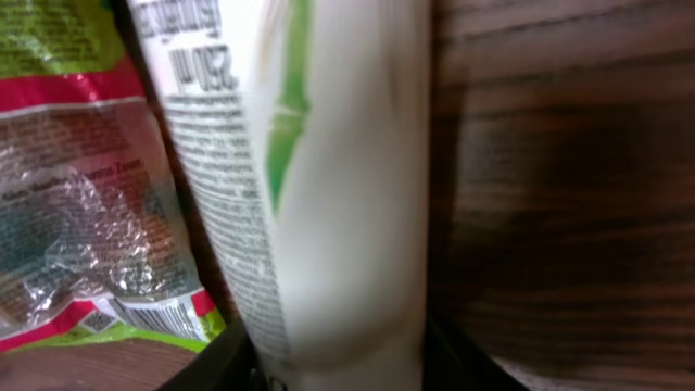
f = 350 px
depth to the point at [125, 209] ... 10.6 centimetres
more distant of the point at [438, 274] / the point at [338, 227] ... The point at [438, 274]
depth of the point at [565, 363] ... 8.6 centimetres
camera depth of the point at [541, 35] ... 7.1 centimetres
